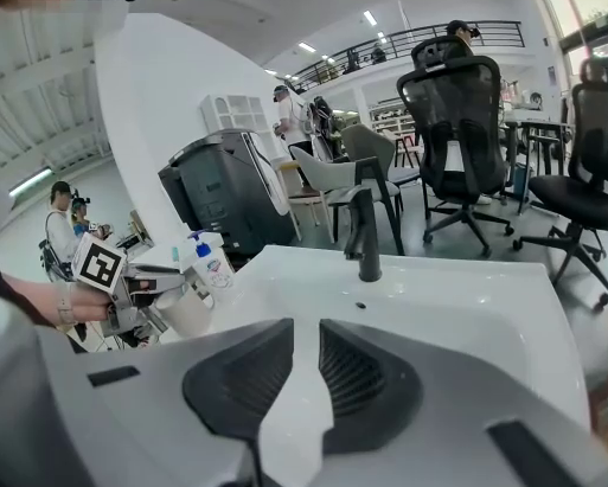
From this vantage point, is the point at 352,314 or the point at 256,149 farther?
the point at 256,149

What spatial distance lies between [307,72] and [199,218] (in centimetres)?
692.0

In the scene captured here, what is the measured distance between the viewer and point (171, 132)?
1.694 m

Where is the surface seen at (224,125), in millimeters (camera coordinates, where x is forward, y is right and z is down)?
(2104, -1129, -1657)

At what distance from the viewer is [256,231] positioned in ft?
4.202

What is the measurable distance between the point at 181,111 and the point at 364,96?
5.333 m

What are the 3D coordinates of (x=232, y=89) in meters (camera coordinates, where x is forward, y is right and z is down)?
(2.289, -1.210, -2.566)

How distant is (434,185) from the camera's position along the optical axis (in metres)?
0.841

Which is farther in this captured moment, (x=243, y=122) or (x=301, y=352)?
(x=243, y=122)

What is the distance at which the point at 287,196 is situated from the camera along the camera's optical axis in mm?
1449

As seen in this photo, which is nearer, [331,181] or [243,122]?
[331,181]

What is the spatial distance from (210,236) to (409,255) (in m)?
1.152

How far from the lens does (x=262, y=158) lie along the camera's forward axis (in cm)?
137.6

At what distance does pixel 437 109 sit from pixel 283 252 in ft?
3.291

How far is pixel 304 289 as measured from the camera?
37.6cm

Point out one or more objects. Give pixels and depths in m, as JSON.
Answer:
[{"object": "cup", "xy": [190, 312], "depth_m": 0.315}]

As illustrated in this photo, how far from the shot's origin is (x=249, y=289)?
1.415 feet

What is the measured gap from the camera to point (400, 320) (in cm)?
25.2
